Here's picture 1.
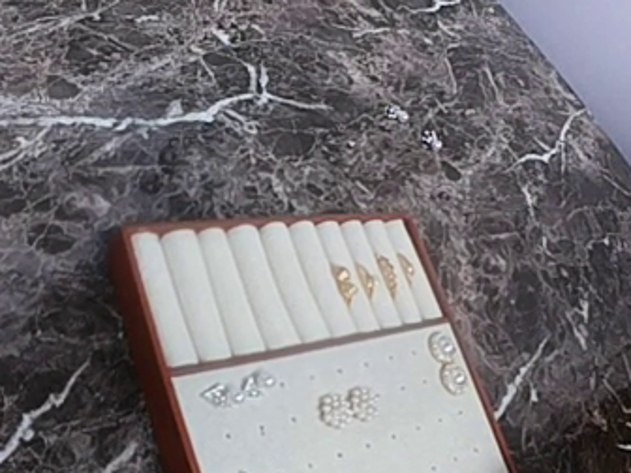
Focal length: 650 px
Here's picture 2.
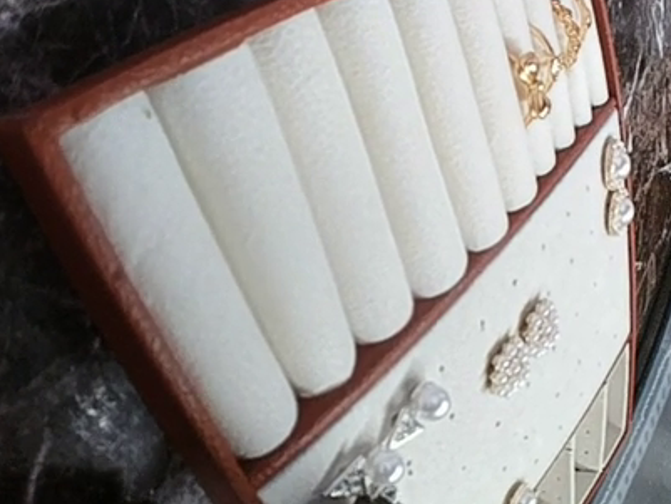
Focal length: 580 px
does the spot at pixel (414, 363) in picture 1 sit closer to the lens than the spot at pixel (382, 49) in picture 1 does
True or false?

true

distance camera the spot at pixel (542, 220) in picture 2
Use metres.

0.131

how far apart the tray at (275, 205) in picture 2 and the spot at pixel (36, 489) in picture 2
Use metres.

0.062

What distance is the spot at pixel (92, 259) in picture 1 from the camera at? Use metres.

0.253

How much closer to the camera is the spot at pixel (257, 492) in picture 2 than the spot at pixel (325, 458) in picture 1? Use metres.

0.151

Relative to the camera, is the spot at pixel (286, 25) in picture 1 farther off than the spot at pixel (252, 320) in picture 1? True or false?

true

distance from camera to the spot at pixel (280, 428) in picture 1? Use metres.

0.232

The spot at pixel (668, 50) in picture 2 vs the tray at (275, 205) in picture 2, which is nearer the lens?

tray at (275, 205) in picture 2

